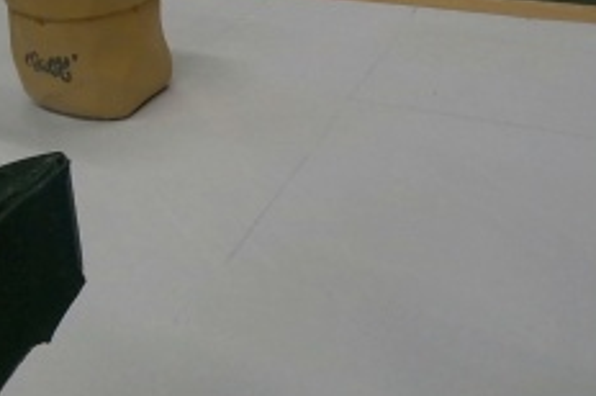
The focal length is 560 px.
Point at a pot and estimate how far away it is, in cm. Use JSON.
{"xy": [86, 32], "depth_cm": 27.2}
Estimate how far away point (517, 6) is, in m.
0.47
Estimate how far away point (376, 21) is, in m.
0.40
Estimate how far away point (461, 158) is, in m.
0.26
